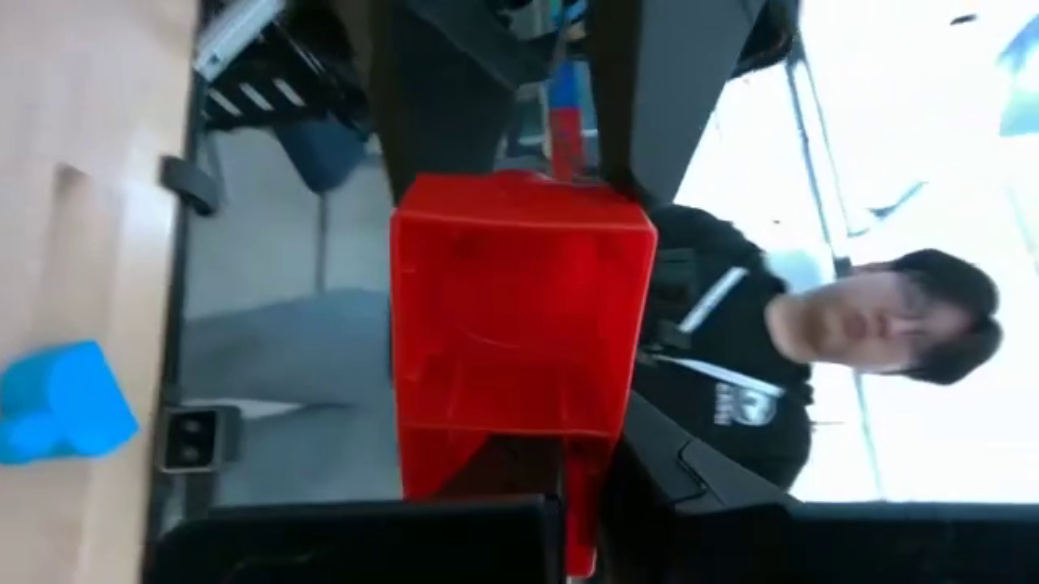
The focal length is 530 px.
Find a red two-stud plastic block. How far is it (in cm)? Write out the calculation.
Location: (525, 249)
Edge pixels: (394, 345), (627, 387)
Apparent span = √((627 - 394)² + (387 - 345)²) = 237 px
Physical span ≈ 3.3 cm
Depth = focal length · physical span / apparent span = 530 · 3.3 / 237 = 7.4 cm
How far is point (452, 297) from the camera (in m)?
0.07
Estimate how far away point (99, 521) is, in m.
0.32
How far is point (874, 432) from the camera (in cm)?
250.5
